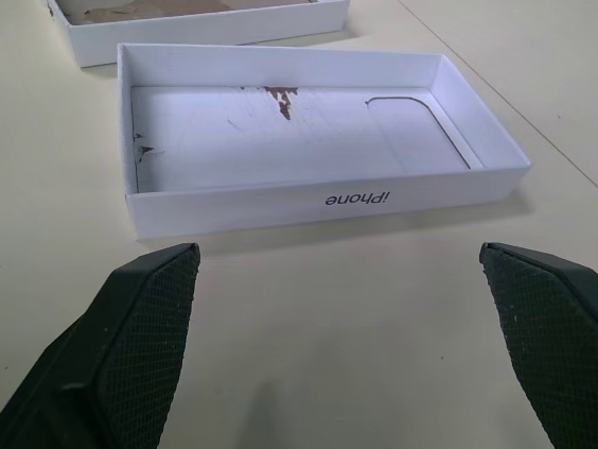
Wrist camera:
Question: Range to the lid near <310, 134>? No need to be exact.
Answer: 24 cm

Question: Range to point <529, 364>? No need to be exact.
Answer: 8 cm

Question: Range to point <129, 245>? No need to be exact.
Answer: 17 cm

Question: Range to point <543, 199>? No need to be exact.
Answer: 23 cm

